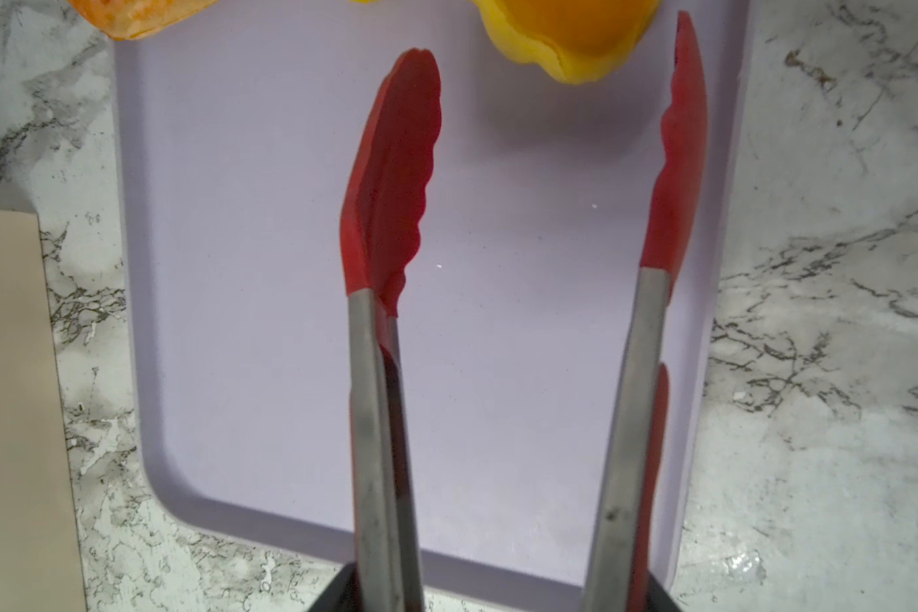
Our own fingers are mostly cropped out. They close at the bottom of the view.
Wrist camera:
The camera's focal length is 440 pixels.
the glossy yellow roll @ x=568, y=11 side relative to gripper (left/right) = Right.
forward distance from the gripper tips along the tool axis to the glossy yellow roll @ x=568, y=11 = 9.1 centimeters.
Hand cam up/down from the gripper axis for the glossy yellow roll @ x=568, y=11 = Up.
